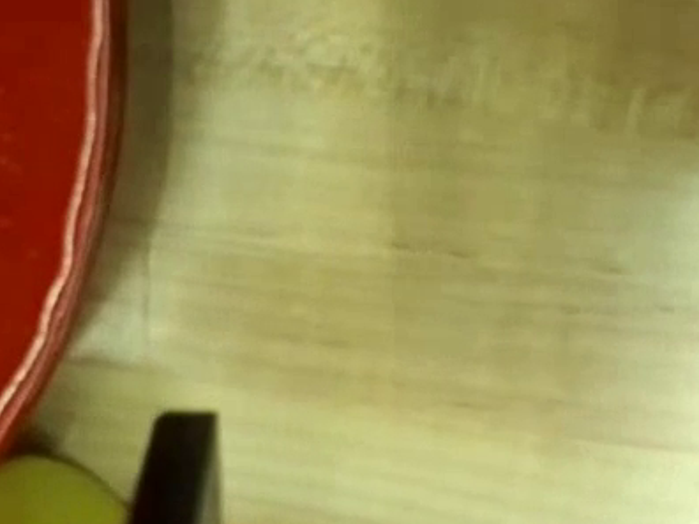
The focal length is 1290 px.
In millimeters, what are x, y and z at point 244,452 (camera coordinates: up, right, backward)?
(-33, -18, -222)

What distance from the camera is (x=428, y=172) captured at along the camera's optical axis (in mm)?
199

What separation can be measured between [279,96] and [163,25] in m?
0.02

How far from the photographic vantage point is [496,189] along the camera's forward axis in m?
0.20

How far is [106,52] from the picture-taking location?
0.17 metres

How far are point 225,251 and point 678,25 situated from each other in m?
0.08

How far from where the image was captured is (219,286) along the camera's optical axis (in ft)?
0.69

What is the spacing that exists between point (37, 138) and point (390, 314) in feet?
0.21

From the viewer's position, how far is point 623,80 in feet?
0.62

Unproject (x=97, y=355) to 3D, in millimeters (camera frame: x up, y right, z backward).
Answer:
(-16, -43, -219)

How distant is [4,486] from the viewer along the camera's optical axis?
20.6 centimetres

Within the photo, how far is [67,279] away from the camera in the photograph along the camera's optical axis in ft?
0.61

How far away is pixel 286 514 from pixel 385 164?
6.7cm

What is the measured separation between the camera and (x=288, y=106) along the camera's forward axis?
198mm

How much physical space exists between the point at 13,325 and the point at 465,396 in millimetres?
73

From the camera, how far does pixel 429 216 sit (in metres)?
0.20

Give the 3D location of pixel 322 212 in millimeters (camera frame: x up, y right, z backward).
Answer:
(8, -4, -204)

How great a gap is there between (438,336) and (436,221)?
2.0 centimetres
